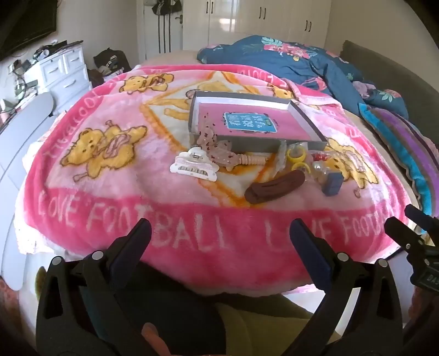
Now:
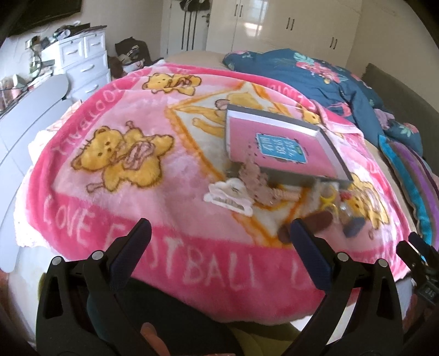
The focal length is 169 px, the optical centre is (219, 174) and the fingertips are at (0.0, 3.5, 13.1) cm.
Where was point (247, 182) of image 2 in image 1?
[211, 152]
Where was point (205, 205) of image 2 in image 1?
[173, 175]
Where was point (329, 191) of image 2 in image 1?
[298, 152]
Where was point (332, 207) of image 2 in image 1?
[304, 166]
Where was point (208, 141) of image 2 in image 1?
[178, 125]
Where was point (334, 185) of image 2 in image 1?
[303, 145]
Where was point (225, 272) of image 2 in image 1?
[193, 233]
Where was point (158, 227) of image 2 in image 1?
[130, 198]
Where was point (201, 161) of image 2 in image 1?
[171, 142]
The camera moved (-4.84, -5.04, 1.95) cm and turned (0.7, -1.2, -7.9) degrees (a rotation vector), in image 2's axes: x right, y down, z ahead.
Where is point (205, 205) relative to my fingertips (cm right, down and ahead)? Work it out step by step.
Same point in image 1: (173, 175)
Lens distortion: small
Without the rotation = (173, 175) rotated by (-0.7, 1.2, 7.9) degrees = (177, 171)
Shift in y = 171 − 205 = -34 px
Pixels from centre = 171 − 174 = -3 px
Depth = (focal length × move down − pixels from centre × move ahead) ÷ shift = (169 × (-5.04) − (-3) × 1.95) ÷ (-34) = (-851.76 − (-5.85)) ÷ (-34) = -845.91 ÷ (-34) = 24.9 cm
Right of the camera = (x − centre x) × depth ÷ focal length = (205 − 219) × 24.9 ÷ 169 = -2.1 cm
Down from the camera = (y − centre y) × depth ÷ focal length = (205 − 174) × 24.9 ÷ 169 = 4.6 cm
Offset = (right, down, depth) − fingertips = (-2.1, 4.6, 24.9) − (0.0, 3.5, 13.1) = (-2.1, 1.1, 11.8) cm
If I closed now, would that point be between the fingertips? no
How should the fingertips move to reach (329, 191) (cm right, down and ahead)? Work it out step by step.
Same point in image 1: (298, 152)
Lens distortion: too large to triangulate
Depth by eye ≈ 26.9 cm
Right of the camera ≈ 20.8 cm
Down from the camera ≈ 3.2 cm
Offset = (right, down, depth) − fingertips = (20.8, 3.2, 26.9) − (0.0, 3.5, 13.1) = (20.8, -0.3, 13.8) cm
If I closed now, would that point be between the fingertips? no
